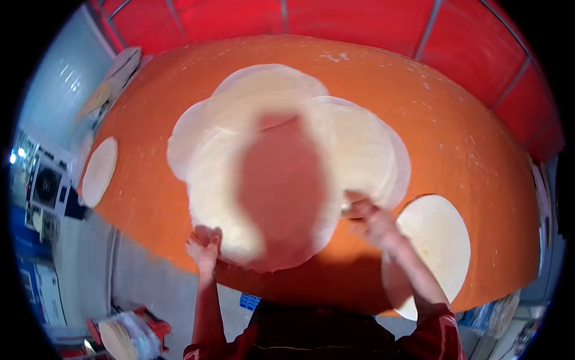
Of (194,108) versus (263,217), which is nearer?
(263,217)

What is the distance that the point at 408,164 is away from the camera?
1.623ft

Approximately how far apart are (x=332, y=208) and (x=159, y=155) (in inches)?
25.29

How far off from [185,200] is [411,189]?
685mm

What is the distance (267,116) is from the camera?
1.825 ft

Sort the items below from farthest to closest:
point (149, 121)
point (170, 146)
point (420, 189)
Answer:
point (149, 121), point (170, 146), point (420, 189)

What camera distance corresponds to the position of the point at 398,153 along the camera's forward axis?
502 millimetres

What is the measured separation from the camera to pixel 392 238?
0.991ft

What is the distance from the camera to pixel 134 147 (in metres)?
0.59

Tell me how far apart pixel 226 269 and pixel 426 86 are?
1131 mm

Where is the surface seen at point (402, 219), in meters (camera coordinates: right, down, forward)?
(0.310, 0.072, 0.440)

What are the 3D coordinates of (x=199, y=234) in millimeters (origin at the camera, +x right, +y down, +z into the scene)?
(-251, 111, 452)

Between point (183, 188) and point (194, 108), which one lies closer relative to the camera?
point (183, 188)

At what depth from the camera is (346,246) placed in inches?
17.04

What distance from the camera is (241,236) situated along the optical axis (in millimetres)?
451

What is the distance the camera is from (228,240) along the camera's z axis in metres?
0.45

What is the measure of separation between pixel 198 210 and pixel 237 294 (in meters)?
1.01

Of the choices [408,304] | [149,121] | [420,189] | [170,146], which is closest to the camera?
[408,304]

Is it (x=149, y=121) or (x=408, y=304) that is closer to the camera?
(x=408, y=304)

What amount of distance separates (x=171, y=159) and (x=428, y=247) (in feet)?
2.89

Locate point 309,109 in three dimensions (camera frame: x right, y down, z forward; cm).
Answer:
(6.1, -27.3, 55.1)

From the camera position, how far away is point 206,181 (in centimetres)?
50.9

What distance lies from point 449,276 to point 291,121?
725 mm
